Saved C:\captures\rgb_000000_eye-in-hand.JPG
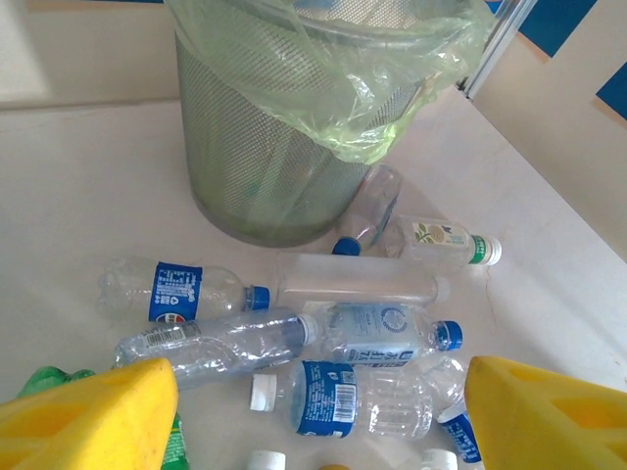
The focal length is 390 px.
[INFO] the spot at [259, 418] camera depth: 355 millimetres
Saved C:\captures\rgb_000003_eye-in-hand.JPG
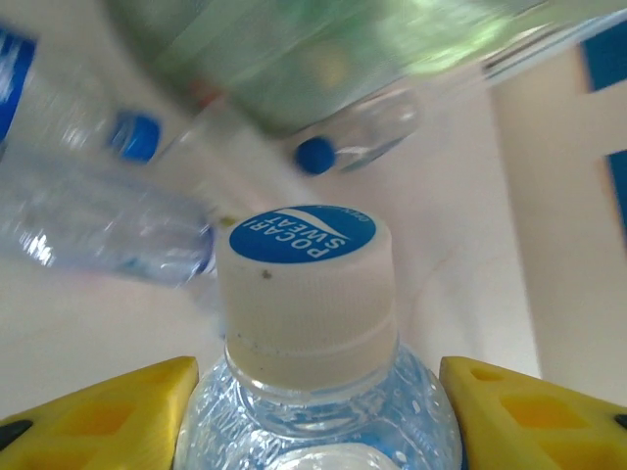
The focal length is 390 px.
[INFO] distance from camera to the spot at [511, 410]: 66 millimetres
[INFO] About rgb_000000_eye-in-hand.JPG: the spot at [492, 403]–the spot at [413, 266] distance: 371 millimetres
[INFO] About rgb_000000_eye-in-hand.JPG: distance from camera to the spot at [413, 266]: 444 millimetres
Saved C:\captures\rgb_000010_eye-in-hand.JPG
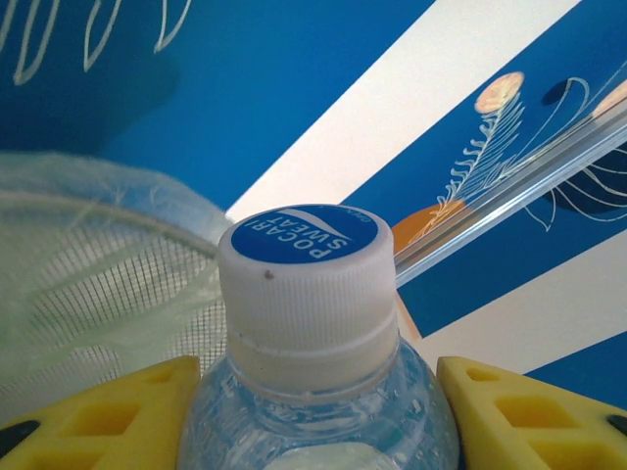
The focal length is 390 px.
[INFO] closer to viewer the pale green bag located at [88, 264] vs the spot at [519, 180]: The pale green bag located at [88, 264]
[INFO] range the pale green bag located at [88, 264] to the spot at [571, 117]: 559 millimetres
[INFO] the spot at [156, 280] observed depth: 179 millimetres
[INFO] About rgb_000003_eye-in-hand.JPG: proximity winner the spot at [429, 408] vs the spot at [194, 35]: The spot at [429, 408]
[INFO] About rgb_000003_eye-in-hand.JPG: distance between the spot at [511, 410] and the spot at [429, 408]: 14 millimetres
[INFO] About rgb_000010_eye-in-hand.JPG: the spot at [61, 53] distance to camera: 197 millimetres
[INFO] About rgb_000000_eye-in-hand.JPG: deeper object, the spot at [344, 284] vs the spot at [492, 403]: The spot at [344, 284]
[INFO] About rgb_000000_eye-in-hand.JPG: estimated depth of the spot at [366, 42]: 234 millimetres
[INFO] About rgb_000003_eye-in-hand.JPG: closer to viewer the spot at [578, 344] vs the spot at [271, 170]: The spot at [271, 170]
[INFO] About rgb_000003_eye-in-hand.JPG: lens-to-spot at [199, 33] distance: 223 millimetres
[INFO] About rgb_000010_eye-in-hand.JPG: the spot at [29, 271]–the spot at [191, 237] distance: 62 millimetres
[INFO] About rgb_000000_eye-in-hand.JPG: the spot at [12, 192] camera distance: 430 millimetres
